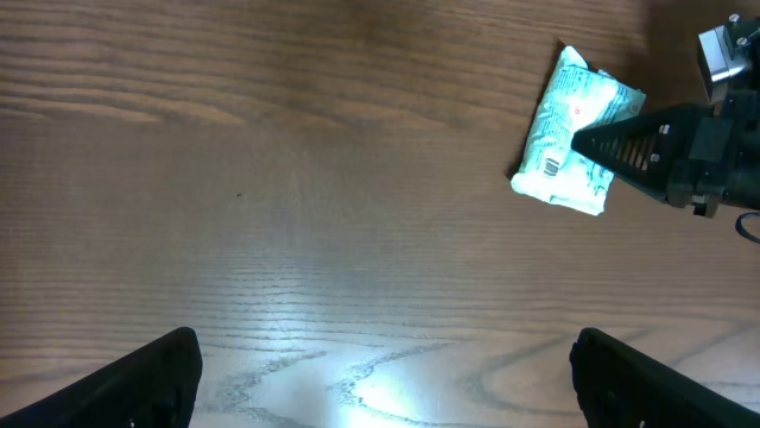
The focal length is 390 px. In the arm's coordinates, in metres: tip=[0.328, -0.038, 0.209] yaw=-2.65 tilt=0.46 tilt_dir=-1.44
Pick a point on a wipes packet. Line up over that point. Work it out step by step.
Wipes packet: at (587, 101)
Spot straight below the gripper: (335, 249)
Error right in the image ~ 0.202 m
Error up in the image ~ 0.122 m
Image right, in the arm's axes = (cos(yaw), sin(yaw)) = (cos(-2.65), sin(-2.65)) = (-0.882, -0.472)
Image up, in the arm's axes = (-sin(yaw), cos(yaw)) = (0.472, -0.882)
Move = error right * image right + error up * image up = 0.202 * (-0.882, -0.472) + 0.122 * (0.472, -0.882) = (-0.121, -0.203) m
Goal = tip + move = (0.328, -0.038) + (-0.121, -0.203) = (0.207, -0.241) m
Length of the move = sqrt((-0.121)**2 + (-0.203)**2) = 0.236 m
Lined up to begin with (within 0.02 m)? 0.236 >= 0.02, so no
